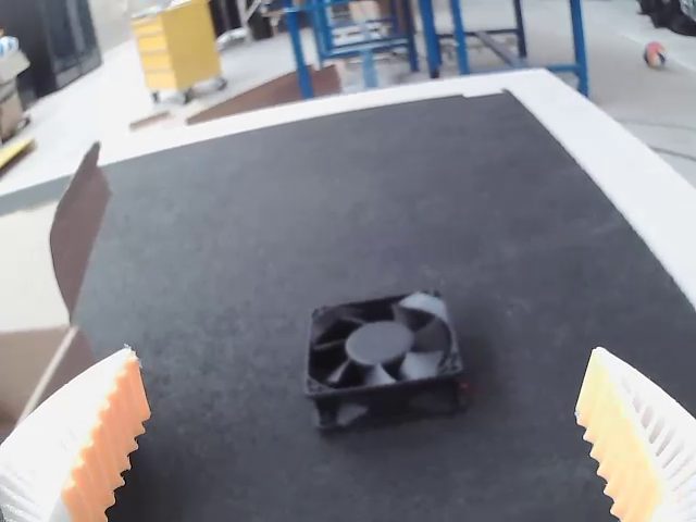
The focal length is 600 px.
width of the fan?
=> Maybe 3.6 inches.
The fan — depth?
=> Depth: 14.1 inches.
